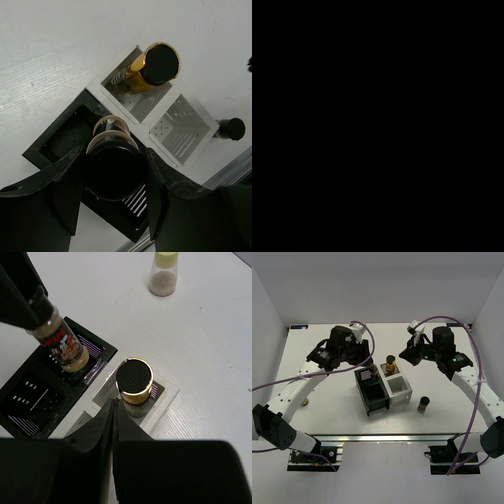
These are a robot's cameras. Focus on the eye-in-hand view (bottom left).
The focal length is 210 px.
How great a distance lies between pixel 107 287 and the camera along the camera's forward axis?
0.51 metres

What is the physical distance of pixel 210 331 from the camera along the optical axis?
1.474 ft

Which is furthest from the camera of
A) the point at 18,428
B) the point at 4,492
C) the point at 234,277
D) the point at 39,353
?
the point at 234,277

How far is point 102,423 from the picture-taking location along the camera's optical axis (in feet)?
0.32

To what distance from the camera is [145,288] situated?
498mm

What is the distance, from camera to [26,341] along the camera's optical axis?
0.48 meters

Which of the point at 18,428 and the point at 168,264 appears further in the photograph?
the point at 168,264

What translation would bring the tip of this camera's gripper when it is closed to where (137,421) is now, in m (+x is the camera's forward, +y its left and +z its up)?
(0.135, -0.023, -0.042)

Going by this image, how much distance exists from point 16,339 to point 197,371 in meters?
0.42

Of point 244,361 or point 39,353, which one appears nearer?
point 39,353

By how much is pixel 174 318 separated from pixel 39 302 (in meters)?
0.34

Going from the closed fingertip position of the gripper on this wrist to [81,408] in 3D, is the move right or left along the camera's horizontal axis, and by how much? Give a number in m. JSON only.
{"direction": "left", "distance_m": 0.054}

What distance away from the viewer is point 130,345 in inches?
17.84

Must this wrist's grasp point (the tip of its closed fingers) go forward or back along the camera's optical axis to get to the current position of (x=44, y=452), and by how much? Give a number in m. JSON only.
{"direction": "back", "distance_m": 0.117}

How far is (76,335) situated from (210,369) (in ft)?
0.90

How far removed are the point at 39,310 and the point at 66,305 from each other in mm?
336

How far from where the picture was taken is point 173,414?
1.310 feet

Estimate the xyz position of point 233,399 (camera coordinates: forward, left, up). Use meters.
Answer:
(0.400, -0.210, -0.042)

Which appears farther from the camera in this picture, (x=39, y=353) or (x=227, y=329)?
(x=227, y=329)

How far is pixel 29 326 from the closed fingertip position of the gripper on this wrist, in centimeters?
11.1

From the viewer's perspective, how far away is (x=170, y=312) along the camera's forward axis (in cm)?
47.2

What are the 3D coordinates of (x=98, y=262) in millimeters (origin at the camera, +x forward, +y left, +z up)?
(536, 72, 302)

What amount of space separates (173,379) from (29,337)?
0.34 m

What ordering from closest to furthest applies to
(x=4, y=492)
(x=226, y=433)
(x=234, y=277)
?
(x=4, y=492)
(x=226, y=433)
(x=234, y=277)

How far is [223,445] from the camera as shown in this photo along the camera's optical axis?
34mm

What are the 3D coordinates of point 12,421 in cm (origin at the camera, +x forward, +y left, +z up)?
(29.5, 16.5, -6.4)

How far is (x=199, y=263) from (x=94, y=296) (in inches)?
10.65
